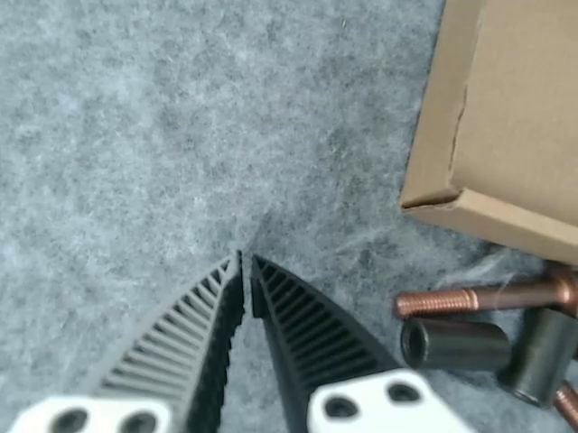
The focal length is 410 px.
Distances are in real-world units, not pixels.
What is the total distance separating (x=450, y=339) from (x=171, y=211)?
0.355ft

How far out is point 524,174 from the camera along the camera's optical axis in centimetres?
16.9

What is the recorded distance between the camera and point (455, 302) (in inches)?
5.94

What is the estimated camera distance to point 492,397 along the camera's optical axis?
0.506 ft

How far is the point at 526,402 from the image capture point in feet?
0.510

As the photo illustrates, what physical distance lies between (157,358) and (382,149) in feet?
0.378

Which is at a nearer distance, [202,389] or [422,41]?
[202,389]

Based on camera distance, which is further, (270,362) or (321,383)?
(270,362)

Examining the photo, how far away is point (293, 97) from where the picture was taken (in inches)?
6.33

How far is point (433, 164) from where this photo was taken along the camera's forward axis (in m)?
0.135

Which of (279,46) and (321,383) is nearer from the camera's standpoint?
(321,383)

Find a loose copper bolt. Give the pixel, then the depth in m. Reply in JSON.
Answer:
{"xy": [479, 300], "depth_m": 0.151}

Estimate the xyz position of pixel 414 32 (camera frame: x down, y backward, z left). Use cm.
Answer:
(-7.7, -17.2, -5.4)

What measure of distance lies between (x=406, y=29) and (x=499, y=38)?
43 millimetres

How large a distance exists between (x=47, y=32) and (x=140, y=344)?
0.128 m

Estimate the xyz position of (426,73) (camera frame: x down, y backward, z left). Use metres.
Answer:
(-0.060, -0.170, -0.058)

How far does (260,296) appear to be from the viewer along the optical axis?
117 mm

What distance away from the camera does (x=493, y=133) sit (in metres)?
0.171
